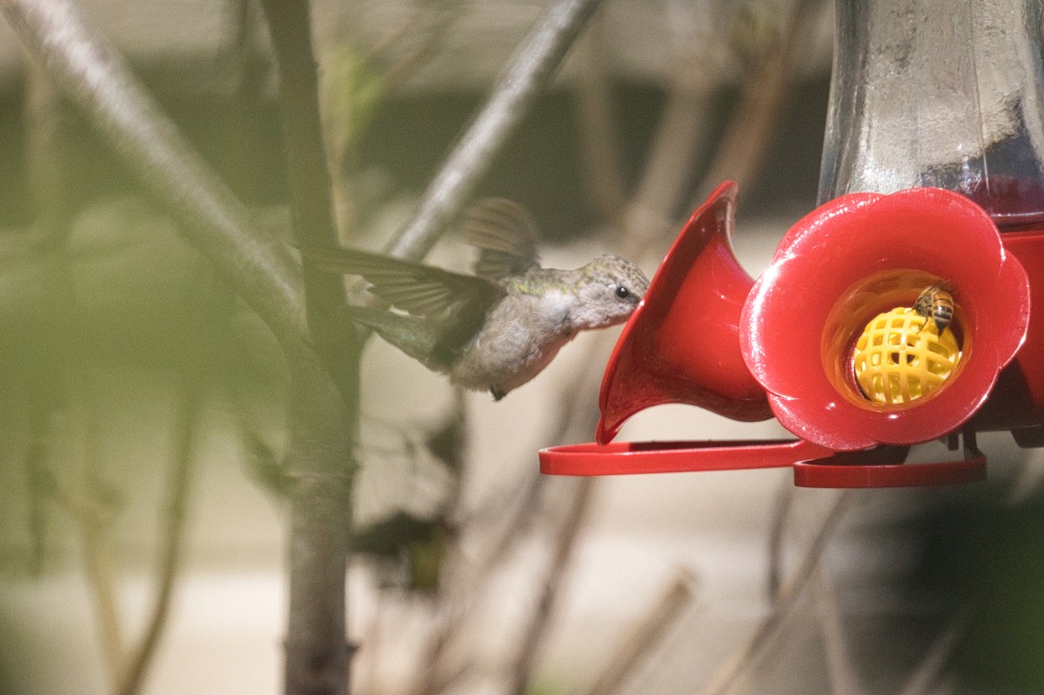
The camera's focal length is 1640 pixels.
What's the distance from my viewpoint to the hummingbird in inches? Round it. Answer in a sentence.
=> The hummingbird sits about 17 inches away.
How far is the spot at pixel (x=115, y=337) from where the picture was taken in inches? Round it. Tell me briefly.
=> Estimated at 8 inches.
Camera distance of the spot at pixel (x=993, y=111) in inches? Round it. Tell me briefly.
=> Depth: 14 inches.
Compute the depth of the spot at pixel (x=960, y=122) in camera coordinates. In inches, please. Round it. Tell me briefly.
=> 14 inches, roughly.
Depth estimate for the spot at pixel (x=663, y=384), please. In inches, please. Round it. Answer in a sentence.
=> The spot at pixel (x=663, y=384) sits about 14 inches away.
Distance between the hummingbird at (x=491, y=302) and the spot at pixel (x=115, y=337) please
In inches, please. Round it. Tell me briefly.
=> Around 9 inches.
